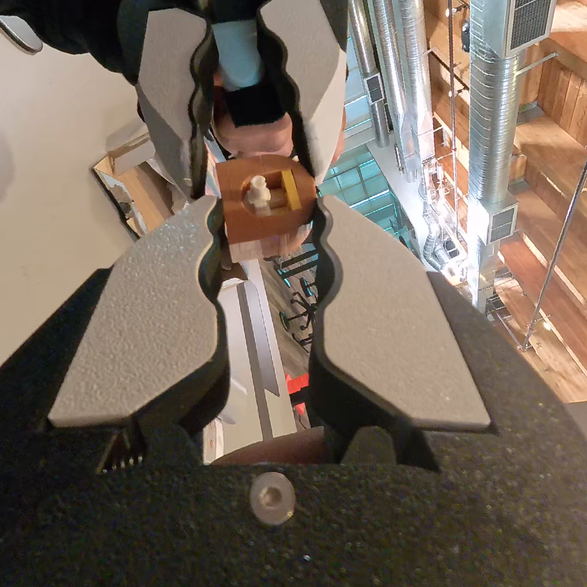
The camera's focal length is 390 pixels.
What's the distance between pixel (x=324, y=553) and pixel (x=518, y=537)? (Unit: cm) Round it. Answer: 2
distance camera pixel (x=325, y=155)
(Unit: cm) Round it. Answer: 13
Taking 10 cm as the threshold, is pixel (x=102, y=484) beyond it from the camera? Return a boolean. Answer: False
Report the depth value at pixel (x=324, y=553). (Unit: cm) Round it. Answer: 5
